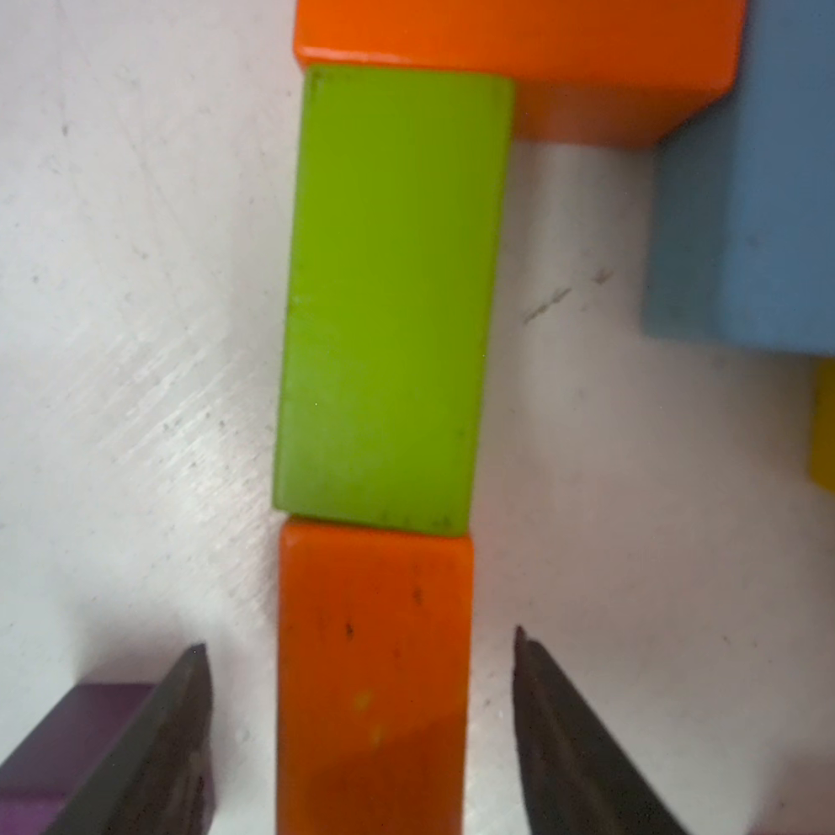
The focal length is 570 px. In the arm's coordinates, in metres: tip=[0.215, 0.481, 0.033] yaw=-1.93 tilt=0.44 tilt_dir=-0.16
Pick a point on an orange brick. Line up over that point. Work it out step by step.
Orange brick: pixel (375, 678)
Going straight down, the gripper lands at: (372, 676)
Offset right in the image ≈ 0.001 m
Offset up in the image ≈ 0.005 m
Image right, in the arm's axes = (cos(yaw), sin(yaw)) = (cos(-1.93), sin(-1.93)) = (-0.352, -0.936)
Image up, in the arm's axes = (-sin(yaw), cos(yaw)) = (0.936, -0.352)
Move = offset right × image right + offset up × image up = 0.001 × (-0.352, -0.936) + 0.005 × (0.936, -0.352) = (0.004, -0.003) m
Goal = tip + move = (0.215, 0.481) + (0.004, -0.003) = (0.219, 0.478) m
Distance to move = √(0.004² + (-0.003)²) = 0.005 m
Lined up before moving (within 0.02 m)? 0.005 < 0.02, so yes
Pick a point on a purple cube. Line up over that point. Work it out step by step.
Purple cube: pixel (57, 757)
Going straight down, the gripper lands at: (372, 676)
Offset right in the image ≈ -0.057 m
Offset up in the image ≈ -0.018 m
Image right, in the arm's axes = (cos(yaw), sin(yaw)) = (cos(-1.93), sin(-1.93)) = (-0.352, -0.936)
Image up, in the arm's axes = (-sin(yaw), cos(yaw)) = (0.936, -0.352)
Move = offset right × image right + offset up × image up = -0.057 × (-0.352, -0.936) + (-0.018) × (0.936, -0.352) = (0.003, 0.060) m
Goal = tip + move = (0.215, 0.481) + (0.003, 0.060) = (0.218, 0.541) m
Distance to move = √(0.003² + 0.060²) = 0.060 m
Lined up before moving (within 0.02 m)? 0.060 ≥ 0.02, so no
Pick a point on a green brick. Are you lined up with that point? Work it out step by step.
Green brick: pixel (390, 296)
Going straight down, the gripper lands at: (372, 676)
Offset right in the image ≈ 0.003 m
Offset up in the image ≈ 0.059 m
Image right, in the arm's axes = (cos(yaw), sin(yaw)) = (cos(-1.93), sin(-1.93)) = (-0.352, -0.936)
Image up, in the arm's axes = (-sin(yaw), cos(yaw)) = (0.936, -0.352)
Move = offset right × image right + offset up × image up = 0.003 × (-0.352, -0.936) + 0.059 × (0.936, -0.352) = (0.054, -0.024) m
Goal = tip + move = (0.215, 0.481) + (0.054, -0.024) = (0.269, 0.457) m
Distance to move = √(0.054² + (-0.024)²) = 0.059 m
Lined up (within 0.02 m)? 0.059 ≥ 0.02, so no
